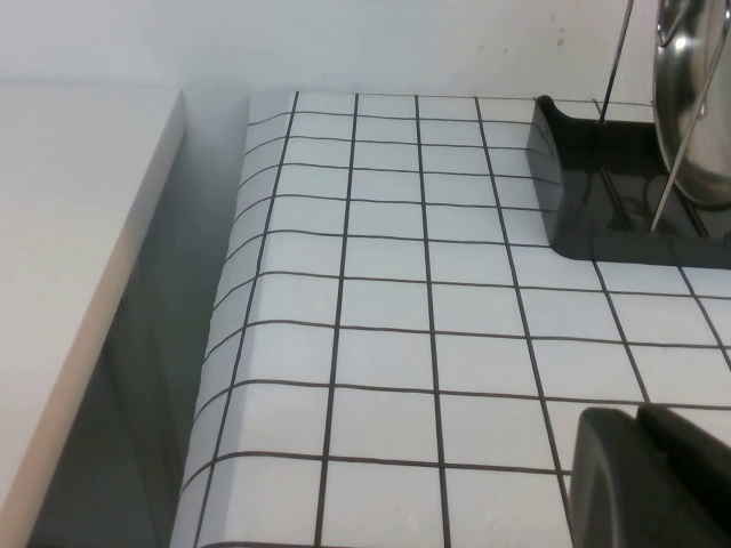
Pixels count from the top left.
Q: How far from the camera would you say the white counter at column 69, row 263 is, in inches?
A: approximately 15.5 inches
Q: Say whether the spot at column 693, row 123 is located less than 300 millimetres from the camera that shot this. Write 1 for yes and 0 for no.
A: 0
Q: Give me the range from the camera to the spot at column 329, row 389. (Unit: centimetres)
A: approximately 32.9 centimetres
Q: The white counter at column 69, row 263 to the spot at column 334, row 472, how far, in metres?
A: approximately 0.206 metres
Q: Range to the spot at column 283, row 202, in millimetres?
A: approximately 451 millimetres
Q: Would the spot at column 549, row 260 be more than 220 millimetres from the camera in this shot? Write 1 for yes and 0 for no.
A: 1
